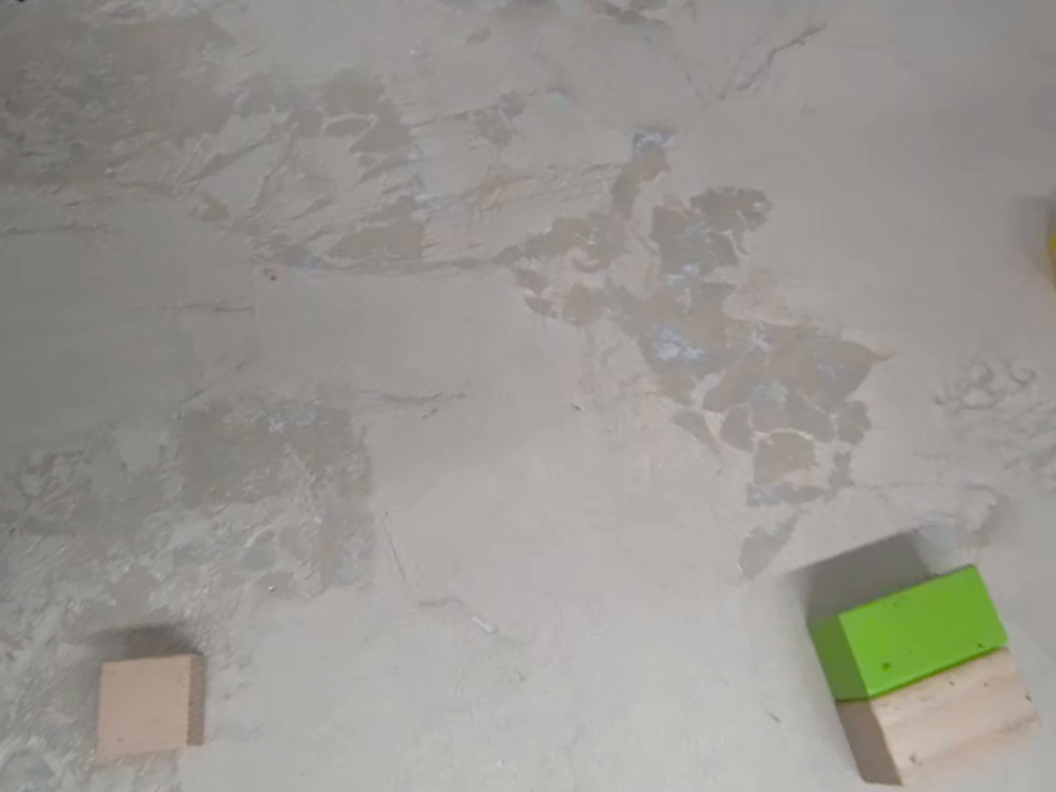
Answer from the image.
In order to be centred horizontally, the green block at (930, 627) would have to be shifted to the left.
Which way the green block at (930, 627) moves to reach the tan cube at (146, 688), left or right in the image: left.
